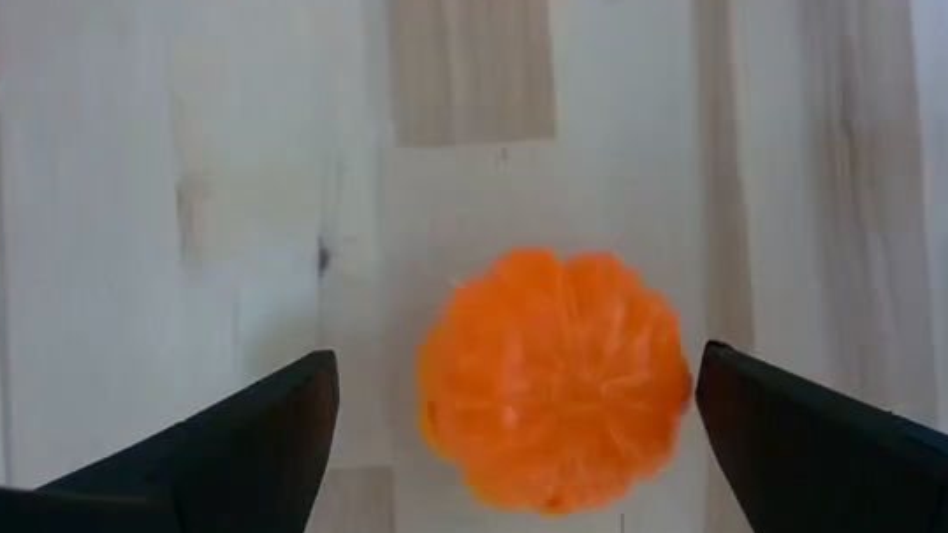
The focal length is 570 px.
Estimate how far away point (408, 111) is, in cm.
13.1
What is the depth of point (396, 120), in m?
0.131
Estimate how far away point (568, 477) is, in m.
0.099
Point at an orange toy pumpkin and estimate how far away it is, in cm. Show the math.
Position in the image: (554, 373)
Endpoints: (417, 381), (690, 381)
Span in the image = 690 − 417 = 273 px
Real span ≈ 5.0 cm
Depth = focal length × real span ÷ span in the image = 570 × 5.0 ÷ 273 = 10.4 cm
